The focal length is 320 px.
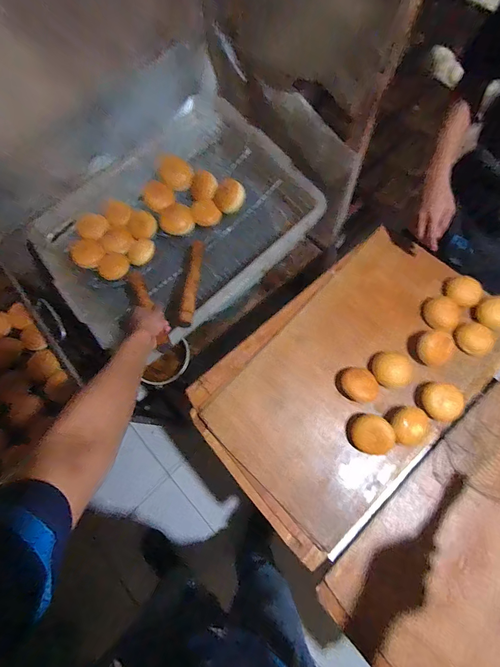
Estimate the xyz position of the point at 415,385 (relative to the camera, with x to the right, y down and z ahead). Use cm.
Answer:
(38.7, 12.0, 74.3)

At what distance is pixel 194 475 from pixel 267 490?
850 millimetres

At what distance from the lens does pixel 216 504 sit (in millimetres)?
1399

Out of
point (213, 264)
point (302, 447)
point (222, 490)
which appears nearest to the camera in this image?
point (302, 447)

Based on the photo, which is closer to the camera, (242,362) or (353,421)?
(353,421)

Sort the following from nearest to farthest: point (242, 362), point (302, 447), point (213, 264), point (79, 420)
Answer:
1. point (79, 420)
2. point (302, 447)
3. point (242, 362)
4. point (213, 264)

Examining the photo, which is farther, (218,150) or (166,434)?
(166,434)

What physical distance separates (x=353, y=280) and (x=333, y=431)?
0.391m

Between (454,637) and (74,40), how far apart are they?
154.2cm

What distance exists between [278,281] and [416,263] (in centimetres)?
48.2

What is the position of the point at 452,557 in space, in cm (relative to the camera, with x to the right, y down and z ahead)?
(41.4, 45.7, 65.1)

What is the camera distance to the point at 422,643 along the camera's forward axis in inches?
24.43

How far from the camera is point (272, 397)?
30.08 inches

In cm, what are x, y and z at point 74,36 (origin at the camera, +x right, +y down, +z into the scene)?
(-42.2, -71.2, 76.6)

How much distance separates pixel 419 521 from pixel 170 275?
834 millimetres

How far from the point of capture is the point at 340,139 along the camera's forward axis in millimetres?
900

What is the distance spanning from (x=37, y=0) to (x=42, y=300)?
0.657m

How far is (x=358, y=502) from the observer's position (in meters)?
0.680

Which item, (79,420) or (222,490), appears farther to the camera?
(222,490)

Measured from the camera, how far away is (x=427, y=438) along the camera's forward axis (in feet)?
2.326

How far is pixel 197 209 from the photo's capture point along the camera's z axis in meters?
0.877

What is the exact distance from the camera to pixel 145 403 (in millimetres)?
1457

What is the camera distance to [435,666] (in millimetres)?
606
